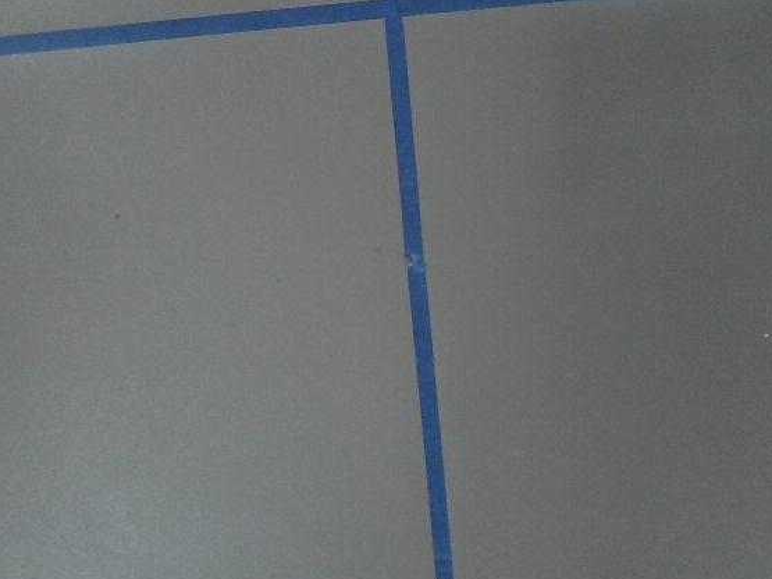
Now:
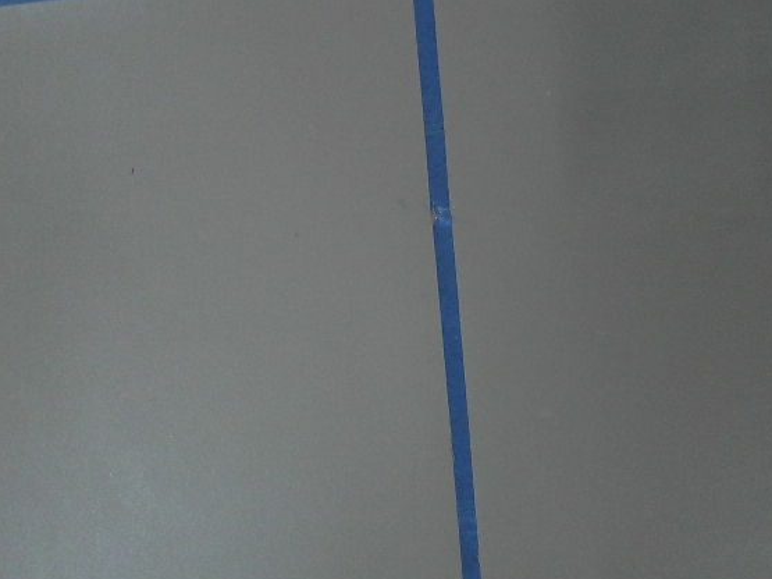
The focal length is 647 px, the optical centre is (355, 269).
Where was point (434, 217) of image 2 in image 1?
[409, 264]
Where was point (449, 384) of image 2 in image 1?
[424, 424]
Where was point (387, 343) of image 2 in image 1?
[363, 384]
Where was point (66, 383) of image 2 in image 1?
[46, 424]
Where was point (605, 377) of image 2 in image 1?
[572, 417]
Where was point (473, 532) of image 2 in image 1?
[447, 569]
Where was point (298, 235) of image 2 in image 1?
[277, 280]
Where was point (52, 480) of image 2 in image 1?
[31, 522]
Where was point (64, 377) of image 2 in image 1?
[45, 419]
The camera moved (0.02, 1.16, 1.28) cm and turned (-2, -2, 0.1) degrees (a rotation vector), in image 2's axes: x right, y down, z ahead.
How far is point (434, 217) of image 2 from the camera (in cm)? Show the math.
Match in image 1: (409, 264)
Lens distortion: small
Without the rotation = (409, 264) rotated by (2, 2, -0.1) degrees = (432, 241)
Shift in y = 241 − 217 = 24 px
Pixels from centre = 241 − 269 = -28 px
Depth = (focal length × move down − pixels from centre × move ahead) / shift = (647 × 1.16 − (-28) × 1.28) / 24 = (750.52 − (-35.84)) / 24 = 786.36 / 24 = 32.8 cm
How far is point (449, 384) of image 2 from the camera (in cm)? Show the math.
Match in image 1: (424, 424)
Lens distortion: small
Without the rotation = (424, 424) rotated by (2, 2, -0.1) degrees = (447, 401)
Shift in y = 401 − 384 = 17 px
Pixels from centre = 401 − 269 = 132 px
Depth = (focal length × move down − pixels from centre × move ahead) / shift = (647 × 1.16 − 132 × 1.28) / 17 = (750.52 − 168.96) / 17 = 581.56 / 17 = 34.2 cm
